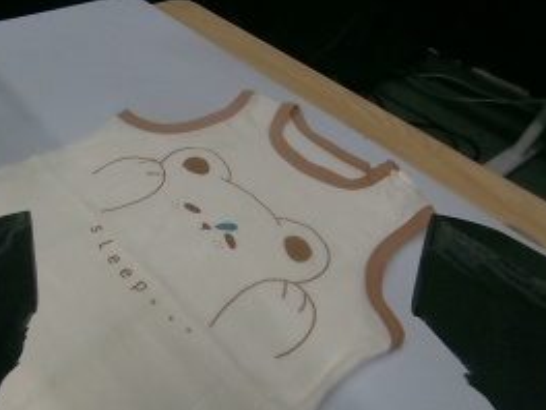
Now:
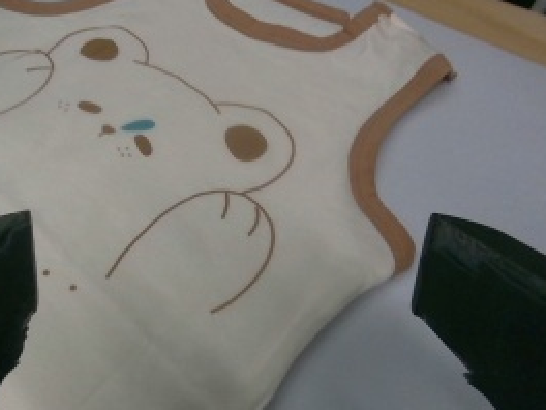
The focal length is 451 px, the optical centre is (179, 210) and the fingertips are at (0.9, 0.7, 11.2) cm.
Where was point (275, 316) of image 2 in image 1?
[315, 364]
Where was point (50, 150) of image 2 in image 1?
[168, 235]
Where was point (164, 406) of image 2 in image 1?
out of view
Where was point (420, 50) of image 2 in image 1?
[417, 200]
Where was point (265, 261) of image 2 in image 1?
[310, 330]
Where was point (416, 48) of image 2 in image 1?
[414, 198]
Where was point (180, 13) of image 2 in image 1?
[252, 146]
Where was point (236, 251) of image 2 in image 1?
[291, 320]
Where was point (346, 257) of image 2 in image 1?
[360, 334]
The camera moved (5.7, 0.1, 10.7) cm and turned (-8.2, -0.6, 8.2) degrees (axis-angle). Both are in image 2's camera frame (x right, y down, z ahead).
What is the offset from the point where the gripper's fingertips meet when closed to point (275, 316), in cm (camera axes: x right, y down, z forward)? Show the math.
Same point in image 1: (315, 364)
Lens distortion: small
With the camera's turn undone = (315, 364) rotated by (8.2, 0.6, -8.2) degrees = (331, 275)
Disparity in x = 331 - 275 = 56 px
Pixels from centre = 331 - 179 = 152 px
Depth = (focal length × move right - pixels from centre × move ahead) / disparity = (451 × 5.7 - 152 × 10.7) / 56 = (2570.7 - 1626.4) / 56 = 944.3 / 56 = 16.9 cm
Right of the camera = (x - centre x) × depth / focal length = (275 - 179) × 16.9 / 451 = 3.6 cm
Down from the camera = (y - centre y) × depth / focal length = (316 - 210) × 16.9 / 451 = 4.0 cm
From the fingertips = (right, down, depth) - fingertips = (3.6, 4.0, 16.9) - (0.9, 0.7, 11.2) = (2.7, 3.3, 5.7) cm
If I closed now, would that point be between the fingertips? no
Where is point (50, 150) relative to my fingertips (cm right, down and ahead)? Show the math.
Same point in image 1: (168, 235)
Lens distortion: small
With the camera's turn undone = (168, 235) rotated by (8.2, 0.6, -8.2) degrees = (172, 172)
Disparity in x = 172 - 50 = 122 px
Pixels from centre = 172 - 179 = -7 px
Depth = (focal length × move right - pixels from centre × move ahead) / disparity = (451 × 5.7 - (-7) × 10.7) / 122 = (2570.7 - (-74.9)) / 122 = 2645.6 / 122 = 21.7 cm
Right of the camera = (x - centre x) × depth / focal length = (50 - 179) × 21.7 / 451 = -6.2 cm
Down from the camera = (y - centre y) × depth / focal length = (150 - 210) × 21.7 / 451 = -2.9 cm
From the fingertips = (right, down, depth) - fingertips = (-6.2, -2.9, 21.7) - (0.9, 0.7, 11.2) = (-7.1, -3.6, 10.5) cm
If I closed now, would that point be between the fingertips? no
